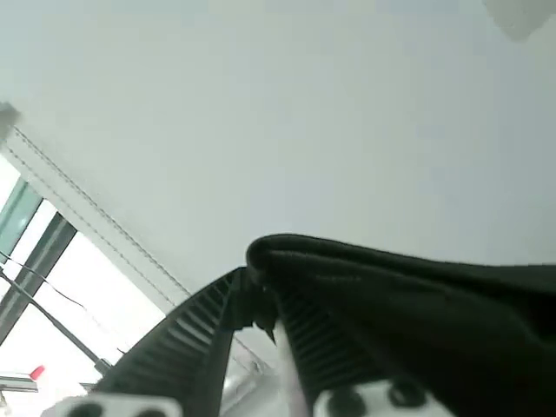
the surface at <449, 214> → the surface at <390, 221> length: 75 millimeters
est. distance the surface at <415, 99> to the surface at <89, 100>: 471 millimeters
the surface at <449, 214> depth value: 516 millimeters
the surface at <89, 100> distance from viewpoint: 597 millimeters
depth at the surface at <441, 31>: 477 millimeters
